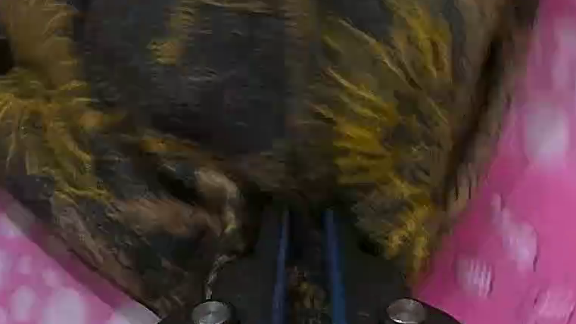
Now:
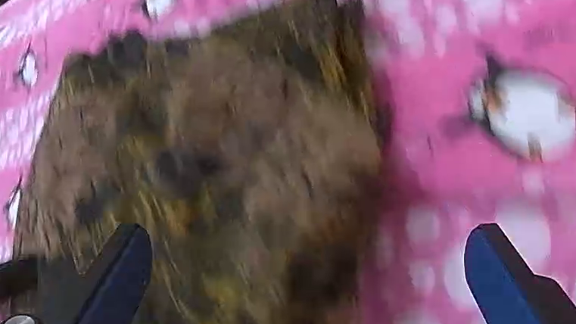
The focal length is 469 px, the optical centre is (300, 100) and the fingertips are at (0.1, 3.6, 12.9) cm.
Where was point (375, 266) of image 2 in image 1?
[528, 43]
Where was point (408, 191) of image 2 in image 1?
[564, 3]
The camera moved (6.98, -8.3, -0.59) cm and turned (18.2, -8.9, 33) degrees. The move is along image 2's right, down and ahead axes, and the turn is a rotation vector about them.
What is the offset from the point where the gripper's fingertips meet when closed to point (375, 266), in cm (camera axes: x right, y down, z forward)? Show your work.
Match in image 1: (528, 43)
Lens distortion: too large to triangulate
Depth by eye: about 16.1 cm
Right of the camera: about 2.7 cm
Down from the camera: about 6.0 cm
From the fingertips = (right, down, depth) - fingertips = (2.7, 6.0, 16.1) - (0.1, 3.6, 12.9) = (2.6, 2.4, 3.2) cm
Between the fingers? no
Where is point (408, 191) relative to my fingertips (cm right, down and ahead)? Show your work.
Match in image 1: (564, 3)
Lens distortion: too large to triangulate
Depth by eye: about 17.0 cm
Right of the camera = (x - centre x) * depth / focal length = (408 - 300) * 17.0 / 469 = 3.9 cm
Down from the camera = (y - centre y) * depth / focal length = (191 - 100) * 17.0 / 469 = 3.3 cm
From the fingertips = (right, down, depth) - fingertips = (3.9, 3.3, 17.0) - (0.1, 3.6, 12.9) = (3.8, -0.3, 4.1) cm
Between the fingers? no
